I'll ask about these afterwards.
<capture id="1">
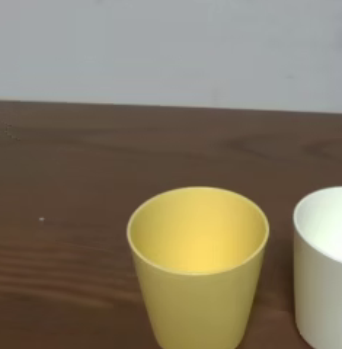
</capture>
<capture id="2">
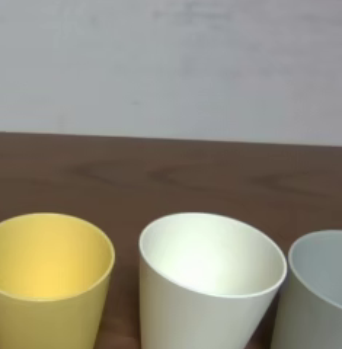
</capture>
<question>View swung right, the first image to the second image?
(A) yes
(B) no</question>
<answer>A</answer>
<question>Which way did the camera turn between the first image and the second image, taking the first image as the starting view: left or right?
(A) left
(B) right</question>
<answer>B</answer>
